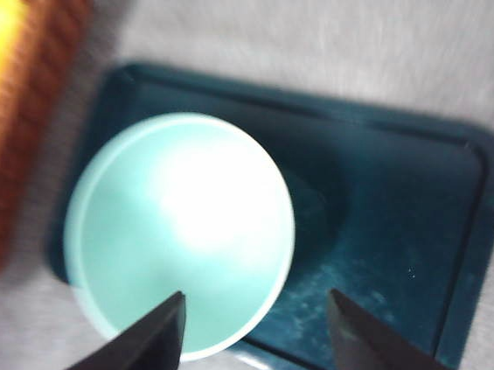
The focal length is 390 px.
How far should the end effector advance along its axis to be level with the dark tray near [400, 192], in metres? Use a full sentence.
Looking down the gripper's axis, the fingertips are behind the dark tray near [400, 192] by 0.104 metres.

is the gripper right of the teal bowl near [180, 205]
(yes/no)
yes

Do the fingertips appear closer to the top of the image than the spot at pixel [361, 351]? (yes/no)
Yes.

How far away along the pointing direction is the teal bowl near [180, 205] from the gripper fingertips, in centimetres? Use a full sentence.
The gripper's remaining advance to be level with the teal bowl near [180, 205] is 13.1 centimetres.

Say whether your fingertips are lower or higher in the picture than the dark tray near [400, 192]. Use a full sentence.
In the picture, the fingertips appear lower than the dark tray near [400, 192].

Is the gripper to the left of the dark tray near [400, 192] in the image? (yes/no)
yes

